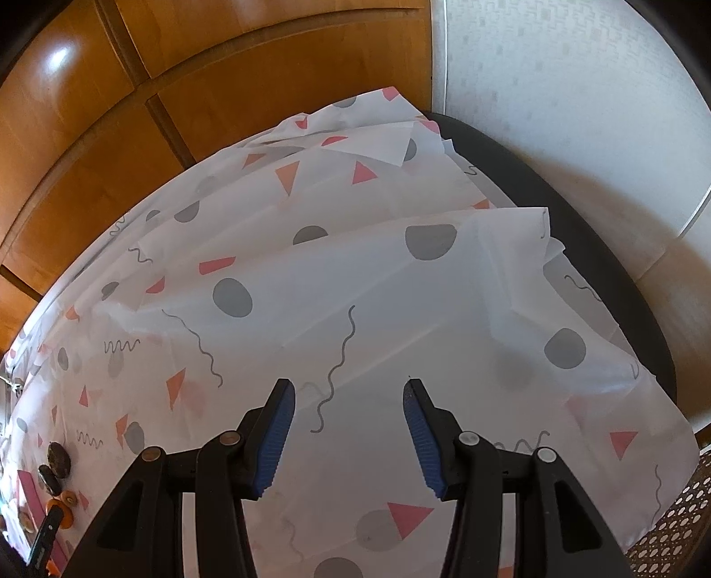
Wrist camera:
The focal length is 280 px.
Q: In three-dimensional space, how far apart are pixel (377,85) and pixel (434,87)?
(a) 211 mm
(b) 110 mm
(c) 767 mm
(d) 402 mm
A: b
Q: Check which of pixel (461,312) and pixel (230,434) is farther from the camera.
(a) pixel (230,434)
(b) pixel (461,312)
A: b
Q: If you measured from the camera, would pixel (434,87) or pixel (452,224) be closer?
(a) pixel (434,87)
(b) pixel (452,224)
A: b
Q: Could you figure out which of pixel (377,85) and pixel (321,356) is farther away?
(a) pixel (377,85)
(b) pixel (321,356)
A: a
